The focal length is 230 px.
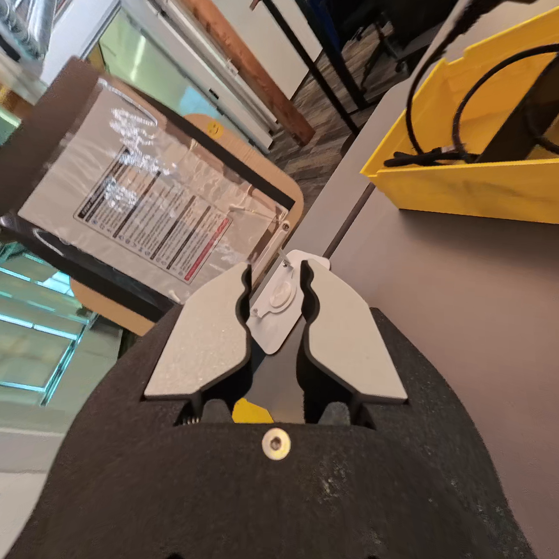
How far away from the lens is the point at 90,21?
2658mm

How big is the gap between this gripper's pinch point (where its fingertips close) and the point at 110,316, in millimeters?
332

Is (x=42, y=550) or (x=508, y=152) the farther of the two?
(x=508, y=152)

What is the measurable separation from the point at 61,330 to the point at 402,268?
6.018m

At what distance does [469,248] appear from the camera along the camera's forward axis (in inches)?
11.75

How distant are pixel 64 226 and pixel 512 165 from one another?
0.516m

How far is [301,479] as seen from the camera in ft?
0.146

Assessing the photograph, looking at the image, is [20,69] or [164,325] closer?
[164,325]

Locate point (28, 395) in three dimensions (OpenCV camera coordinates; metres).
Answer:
(-3.223, 1.489, 3.010)

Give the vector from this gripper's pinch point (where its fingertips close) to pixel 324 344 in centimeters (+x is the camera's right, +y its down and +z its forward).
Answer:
(1.6, 3.0, -6.6)

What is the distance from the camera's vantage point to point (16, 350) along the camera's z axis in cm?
353.5

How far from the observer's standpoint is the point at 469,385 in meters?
0.235

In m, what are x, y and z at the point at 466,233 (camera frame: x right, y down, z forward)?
(0.248, -0.061, 0.310)

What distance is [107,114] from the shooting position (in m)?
0.318

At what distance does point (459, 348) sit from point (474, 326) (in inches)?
1.12

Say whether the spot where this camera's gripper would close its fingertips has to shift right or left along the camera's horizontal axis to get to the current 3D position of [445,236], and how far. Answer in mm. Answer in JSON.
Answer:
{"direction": "right", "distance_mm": 234}

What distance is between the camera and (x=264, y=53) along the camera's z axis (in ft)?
13.450

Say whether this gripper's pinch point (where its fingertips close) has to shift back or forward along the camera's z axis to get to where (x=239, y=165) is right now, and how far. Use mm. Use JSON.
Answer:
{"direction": "forward", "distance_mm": 225}

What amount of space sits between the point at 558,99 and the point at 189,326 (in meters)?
0.476

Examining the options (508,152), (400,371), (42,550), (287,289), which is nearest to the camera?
(42,550)

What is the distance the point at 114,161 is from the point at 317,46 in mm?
6091

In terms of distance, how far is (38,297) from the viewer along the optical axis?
491.6 cm

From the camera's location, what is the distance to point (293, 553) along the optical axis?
0.037 meters

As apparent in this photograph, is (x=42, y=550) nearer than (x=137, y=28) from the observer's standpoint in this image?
Yes

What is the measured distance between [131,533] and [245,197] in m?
0.378

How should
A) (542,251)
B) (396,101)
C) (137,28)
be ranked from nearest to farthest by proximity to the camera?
(542,251), (396,101), (137,28)

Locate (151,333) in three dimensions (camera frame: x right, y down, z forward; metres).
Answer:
(-0.044, 0.018, 0.080)
